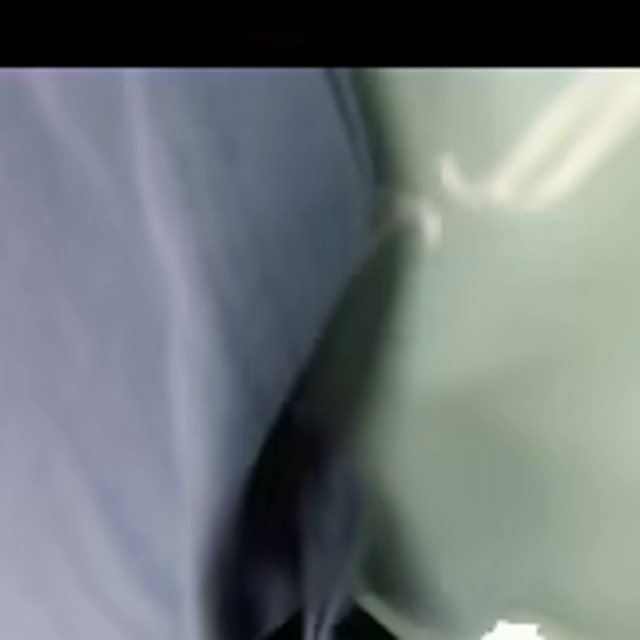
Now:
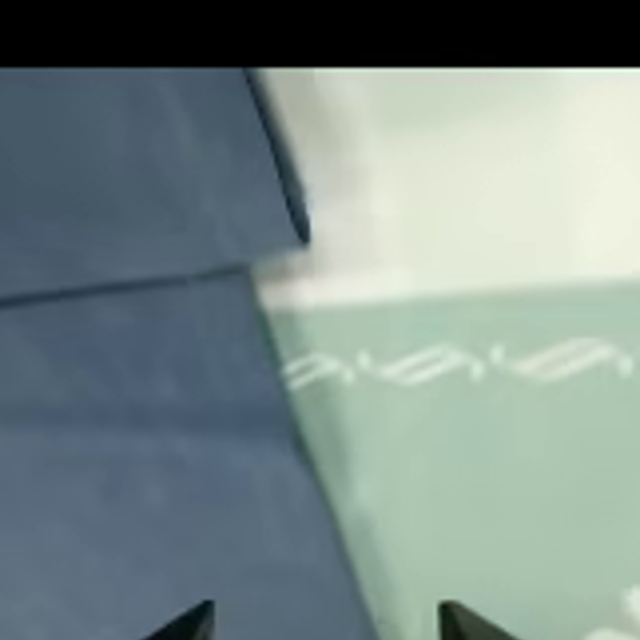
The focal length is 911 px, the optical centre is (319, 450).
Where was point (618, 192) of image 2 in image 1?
out of view
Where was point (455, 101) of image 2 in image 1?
out of view
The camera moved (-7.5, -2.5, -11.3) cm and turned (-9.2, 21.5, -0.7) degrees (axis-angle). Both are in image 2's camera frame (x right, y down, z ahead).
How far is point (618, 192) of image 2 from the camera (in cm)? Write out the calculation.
Same point in image 1: out of view, so can't triangulate
Depth ≈ 20.6 cm
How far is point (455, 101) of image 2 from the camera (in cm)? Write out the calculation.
Same point in image 1: out of view, so can't triangulate
Depth ≈ 20.7 cm
